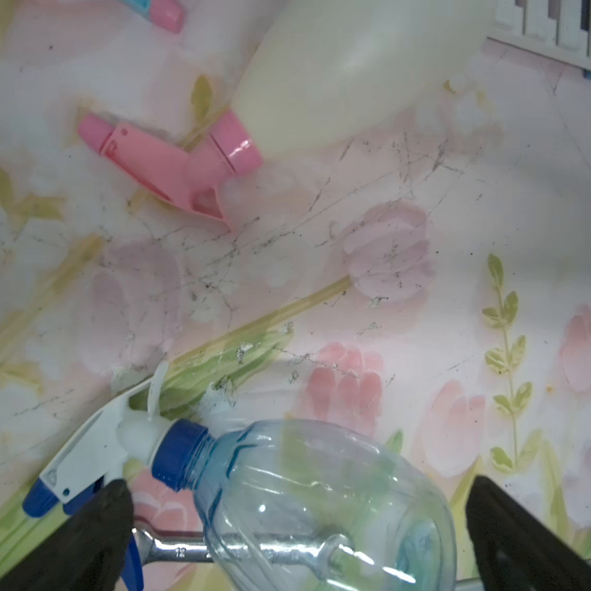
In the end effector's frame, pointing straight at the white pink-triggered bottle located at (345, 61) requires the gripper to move up.
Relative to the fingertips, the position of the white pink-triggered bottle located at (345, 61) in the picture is higher.
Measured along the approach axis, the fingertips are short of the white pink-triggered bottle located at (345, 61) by 12.9 centimeters.
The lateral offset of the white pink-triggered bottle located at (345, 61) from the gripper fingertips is 2.1 centimeters right.
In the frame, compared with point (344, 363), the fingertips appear lower.
